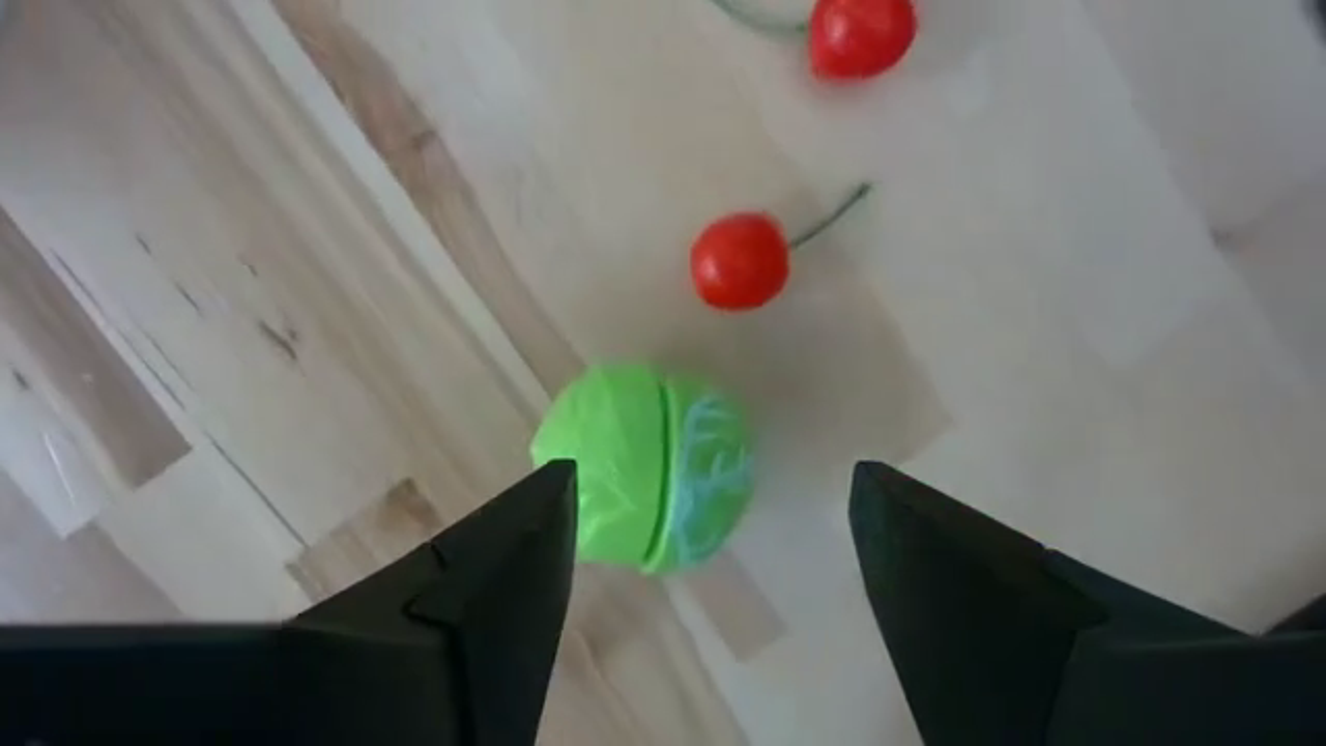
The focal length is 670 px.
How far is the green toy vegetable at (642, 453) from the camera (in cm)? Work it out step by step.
Real size: about 4.7 cm
Edge pixels: (642, 365), (642, 572)
Apparent size = 572 - 365 = 207 px
Depth = focal length * real size / apparent size = 670 * 4.7 / 207 = 15.2 cm
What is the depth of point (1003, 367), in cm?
18.9
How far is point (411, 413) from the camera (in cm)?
18.1
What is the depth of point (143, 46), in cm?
16.8
